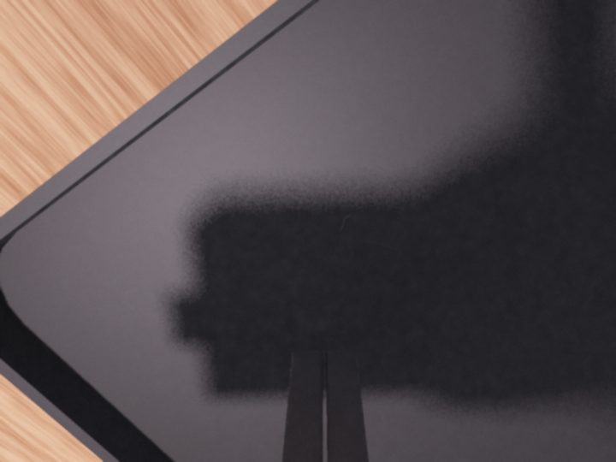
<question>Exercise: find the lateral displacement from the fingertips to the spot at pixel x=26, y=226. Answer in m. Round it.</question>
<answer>Left 0.09 metres</answer>
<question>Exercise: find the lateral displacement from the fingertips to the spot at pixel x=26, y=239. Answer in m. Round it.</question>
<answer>Left 0.09 metres</answer>
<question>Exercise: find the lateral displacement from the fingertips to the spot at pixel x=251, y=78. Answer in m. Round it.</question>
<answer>Left 0.02 metres</answer>
